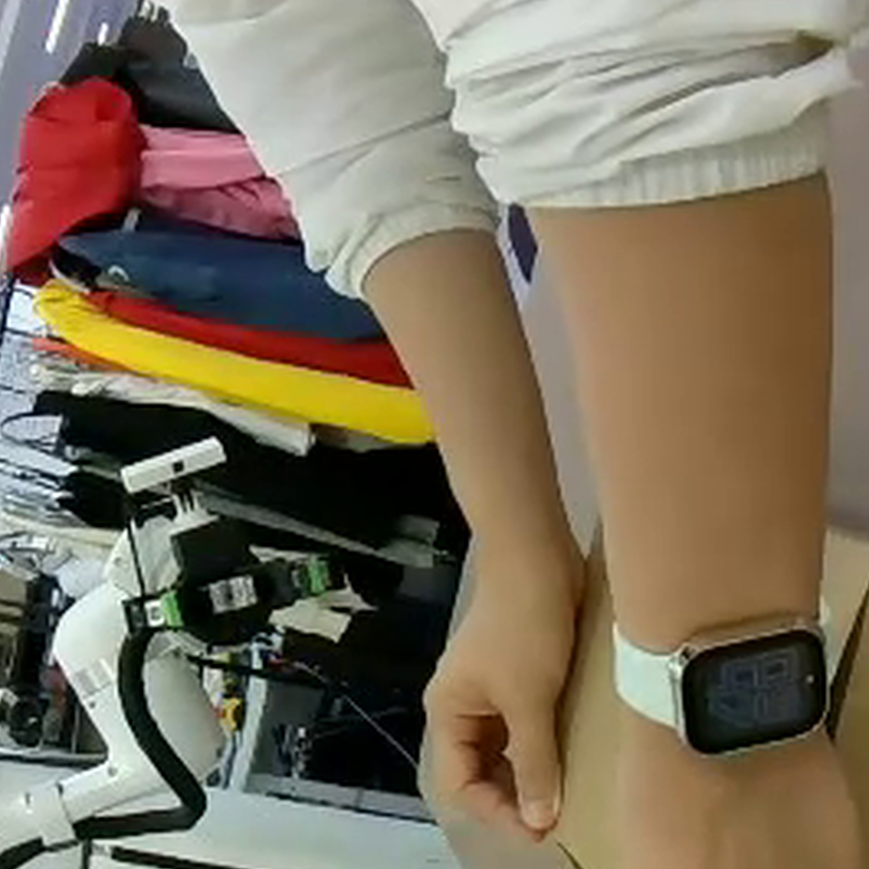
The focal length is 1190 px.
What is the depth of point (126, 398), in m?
1.957
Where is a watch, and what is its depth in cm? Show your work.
Position in the image: (746, 687)
Endpoints: (718, 630), (727, 751)
Apparent span = sqrt((727 - 718)^2 + (751 - 630)^2) = 121 px
Actual span ≈ 3.6 cm
Depth = focal length * actual span / apparent span = 1190 * 3.6 / 121 = 35.4 cm
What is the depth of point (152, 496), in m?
0.862
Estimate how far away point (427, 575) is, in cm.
227.4
